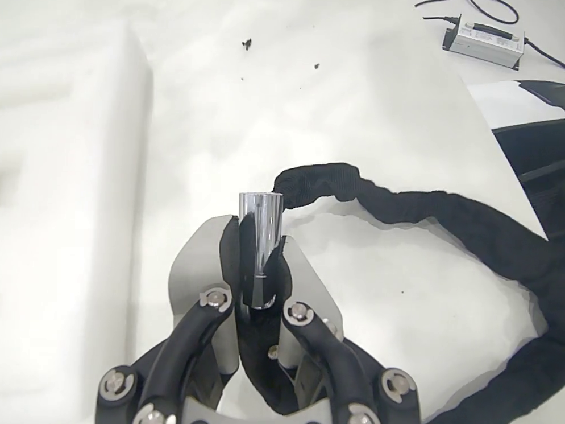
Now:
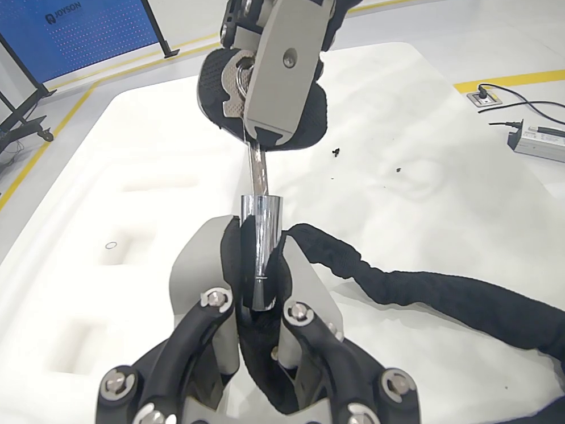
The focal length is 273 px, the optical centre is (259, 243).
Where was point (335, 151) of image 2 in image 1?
[246, 43]
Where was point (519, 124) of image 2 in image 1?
[457, 19]
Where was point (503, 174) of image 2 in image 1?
[425, 70]
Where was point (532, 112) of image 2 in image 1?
[471, 6]
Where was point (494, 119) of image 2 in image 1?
[433, 13]
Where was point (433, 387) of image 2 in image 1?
[336, 298]
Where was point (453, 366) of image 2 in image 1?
[356, 277]
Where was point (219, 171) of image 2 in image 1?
[96, 74]
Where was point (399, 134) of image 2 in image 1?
[321, 20]
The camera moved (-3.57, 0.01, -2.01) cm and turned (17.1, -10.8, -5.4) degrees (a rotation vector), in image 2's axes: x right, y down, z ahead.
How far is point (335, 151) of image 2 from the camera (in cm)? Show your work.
Same point in image 1: (246, 43)
Lens distortion: too large to triangulate
Depth ≈ 32.9 cm
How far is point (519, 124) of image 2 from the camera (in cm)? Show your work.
Same point in image 1: (457, 19)
Lens distortion: too large to triangulate
Depth ≈ 105.7 cm
